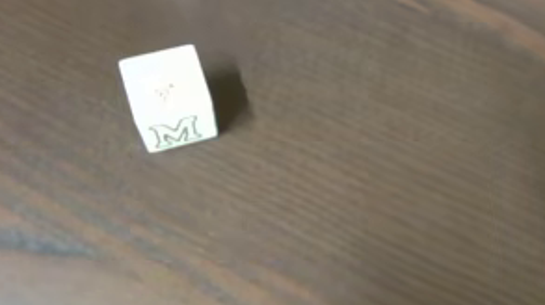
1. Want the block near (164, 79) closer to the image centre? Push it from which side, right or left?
left
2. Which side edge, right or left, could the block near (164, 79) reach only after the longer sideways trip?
right
